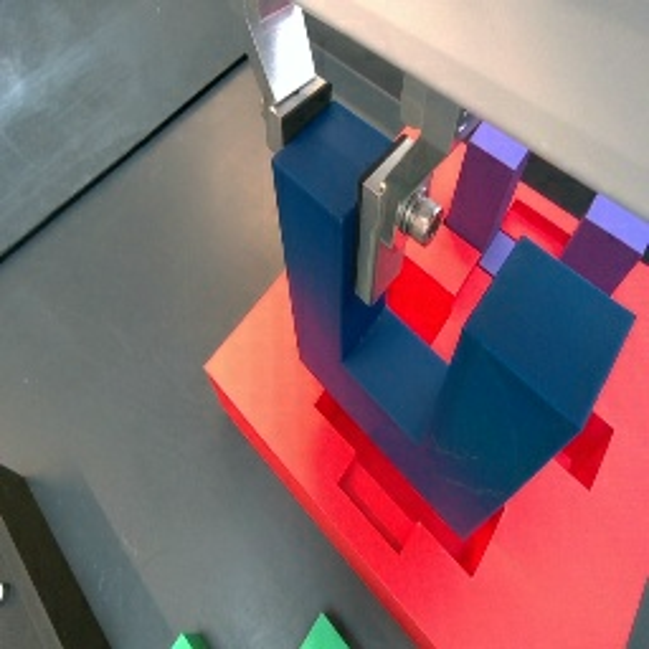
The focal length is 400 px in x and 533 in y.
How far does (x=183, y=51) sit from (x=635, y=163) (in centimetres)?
44.2

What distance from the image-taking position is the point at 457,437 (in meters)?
0.13

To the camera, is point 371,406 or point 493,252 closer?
point 371,406

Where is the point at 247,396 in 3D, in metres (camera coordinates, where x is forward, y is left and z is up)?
(0.231, 0.041, -0.032)

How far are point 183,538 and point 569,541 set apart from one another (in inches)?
8.66

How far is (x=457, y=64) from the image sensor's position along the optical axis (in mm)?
71

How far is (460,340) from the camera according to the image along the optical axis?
108 mm

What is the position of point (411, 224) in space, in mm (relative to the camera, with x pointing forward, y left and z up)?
(113, -27, 21)

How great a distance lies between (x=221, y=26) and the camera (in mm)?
428

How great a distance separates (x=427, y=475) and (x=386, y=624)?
0.358 ft

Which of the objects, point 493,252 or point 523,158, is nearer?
point 523,158

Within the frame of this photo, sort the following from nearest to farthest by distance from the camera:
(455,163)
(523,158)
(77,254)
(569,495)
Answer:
(569,495), (523,158), (455,163), (77,254)

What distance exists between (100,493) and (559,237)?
343mm

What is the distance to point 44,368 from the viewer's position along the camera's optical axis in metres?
0.30

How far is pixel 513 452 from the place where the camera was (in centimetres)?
11.1

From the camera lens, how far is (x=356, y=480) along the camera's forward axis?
0.22 m

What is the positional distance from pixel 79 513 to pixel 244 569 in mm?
115

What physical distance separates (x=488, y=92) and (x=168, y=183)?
1.161ft

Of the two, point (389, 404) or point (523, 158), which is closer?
point (389, 404)

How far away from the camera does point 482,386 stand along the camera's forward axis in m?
0.11

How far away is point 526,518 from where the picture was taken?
0.659 feet

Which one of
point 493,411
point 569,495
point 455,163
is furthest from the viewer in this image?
point 455,163

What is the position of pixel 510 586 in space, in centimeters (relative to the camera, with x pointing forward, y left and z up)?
(18.9, -9.3, -9.5)
